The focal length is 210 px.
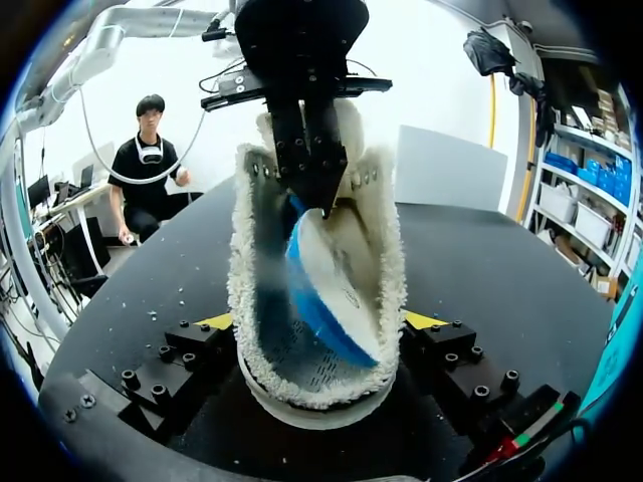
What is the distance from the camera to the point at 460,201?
36.6 cm

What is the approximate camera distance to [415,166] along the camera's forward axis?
0.34 m

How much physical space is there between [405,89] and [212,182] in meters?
1.55

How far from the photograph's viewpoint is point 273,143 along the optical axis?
0.13 meters

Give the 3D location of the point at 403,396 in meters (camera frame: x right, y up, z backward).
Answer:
(0.041, -0.080, -0.080)

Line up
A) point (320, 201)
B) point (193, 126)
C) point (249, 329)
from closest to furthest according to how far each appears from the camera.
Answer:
point (249, 329) < point (320, 201) < point (193, 126)

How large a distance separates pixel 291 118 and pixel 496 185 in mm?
469

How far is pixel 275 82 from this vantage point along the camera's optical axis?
108 mm

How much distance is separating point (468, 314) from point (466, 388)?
0.11m

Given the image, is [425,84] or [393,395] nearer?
[393,395]

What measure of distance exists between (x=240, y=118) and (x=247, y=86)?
1.38 metres

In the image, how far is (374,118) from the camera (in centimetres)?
126.3

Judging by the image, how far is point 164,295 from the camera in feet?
0.43

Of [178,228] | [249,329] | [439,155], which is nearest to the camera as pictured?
[249,329]

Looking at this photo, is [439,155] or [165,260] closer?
[165,260]

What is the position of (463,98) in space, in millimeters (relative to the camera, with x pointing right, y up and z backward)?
(1102, 1101, -1122)

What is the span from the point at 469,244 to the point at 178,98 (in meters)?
1.81

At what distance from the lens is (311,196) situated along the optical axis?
135mm

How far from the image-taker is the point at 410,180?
34.8cm

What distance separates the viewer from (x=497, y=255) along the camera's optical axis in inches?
7.97

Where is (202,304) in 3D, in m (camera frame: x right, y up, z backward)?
(-0.087, -0.048, -0.130)

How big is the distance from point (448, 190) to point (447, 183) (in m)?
0.01
